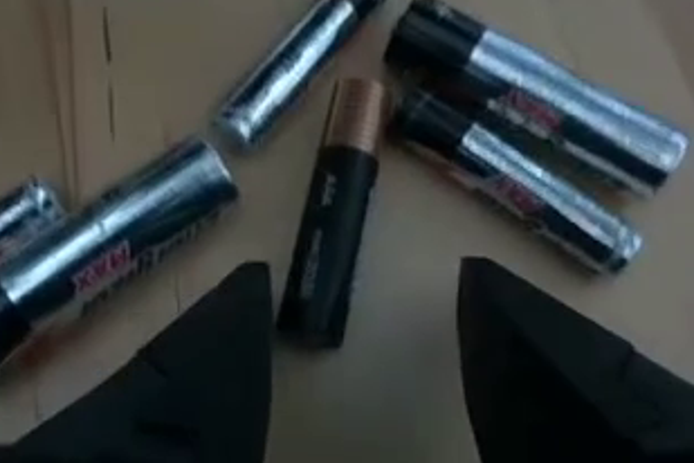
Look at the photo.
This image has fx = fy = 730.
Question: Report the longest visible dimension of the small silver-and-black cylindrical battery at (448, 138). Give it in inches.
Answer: 1.7 in.

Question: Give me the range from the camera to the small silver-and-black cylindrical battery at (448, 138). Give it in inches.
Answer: 4.7 in.

